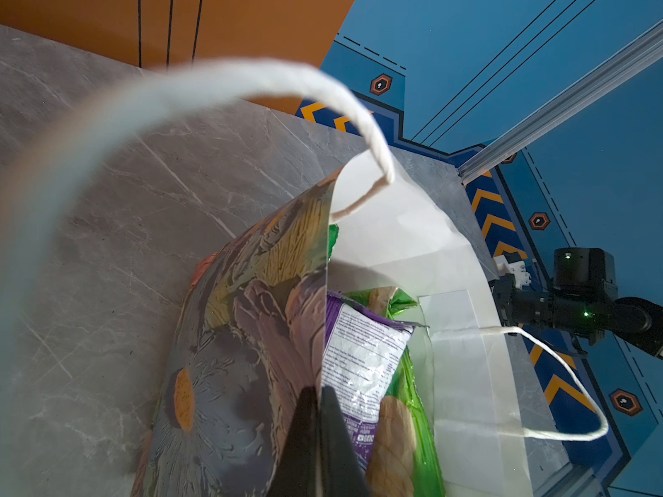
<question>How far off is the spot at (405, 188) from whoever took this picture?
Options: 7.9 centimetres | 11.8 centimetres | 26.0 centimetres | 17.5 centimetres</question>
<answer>17.5 centimetres</answer>
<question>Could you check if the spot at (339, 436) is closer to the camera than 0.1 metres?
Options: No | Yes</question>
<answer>Yes</answer>
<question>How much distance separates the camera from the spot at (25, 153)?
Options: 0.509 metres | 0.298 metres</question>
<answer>0.298 metres</answer>
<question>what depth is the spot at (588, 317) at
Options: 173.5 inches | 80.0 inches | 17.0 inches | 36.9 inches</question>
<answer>17.0 inches</answer>
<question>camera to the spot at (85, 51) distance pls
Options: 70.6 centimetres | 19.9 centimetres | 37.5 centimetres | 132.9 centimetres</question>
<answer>37.5 centimetres</answer>
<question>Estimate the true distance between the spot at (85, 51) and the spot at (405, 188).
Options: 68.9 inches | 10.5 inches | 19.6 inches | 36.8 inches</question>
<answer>19.6 inches</answer>
